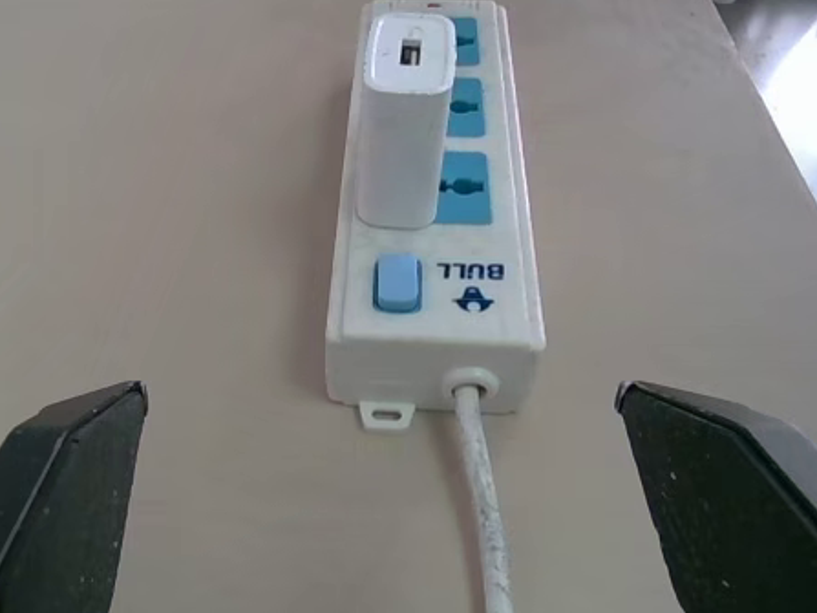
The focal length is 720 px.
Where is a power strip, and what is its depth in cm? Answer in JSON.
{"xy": [435, 301], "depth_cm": 18.5}
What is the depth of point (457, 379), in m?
0.19
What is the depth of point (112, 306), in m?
0.23
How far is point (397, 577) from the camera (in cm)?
17.9
